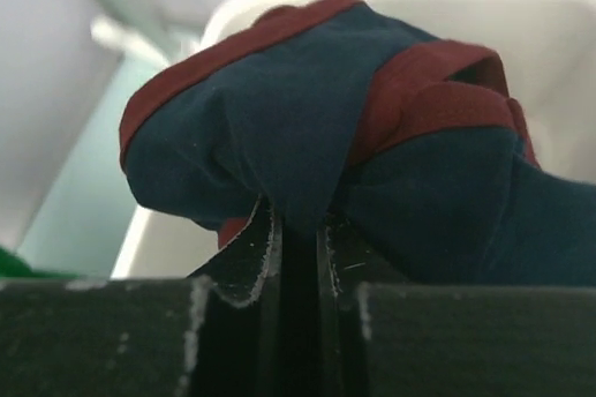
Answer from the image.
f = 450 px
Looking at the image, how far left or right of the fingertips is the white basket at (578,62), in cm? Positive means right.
+17.8
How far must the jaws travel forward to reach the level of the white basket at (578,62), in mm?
144
